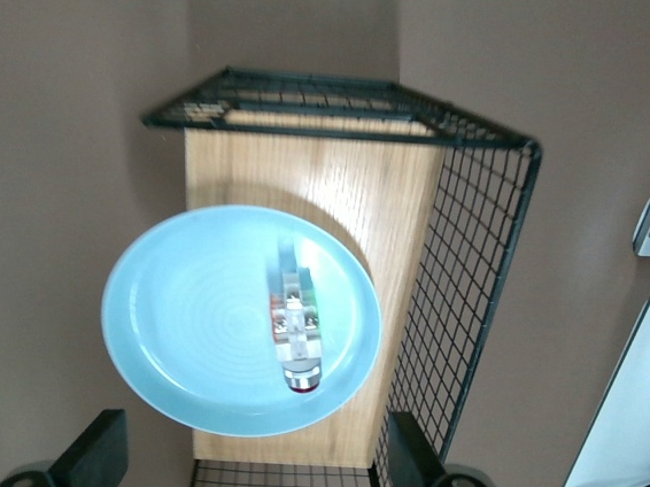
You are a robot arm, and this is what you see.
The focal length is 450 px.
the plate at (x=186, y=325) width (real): 18 centimetres
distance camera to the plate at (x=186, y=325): 32 centimetres
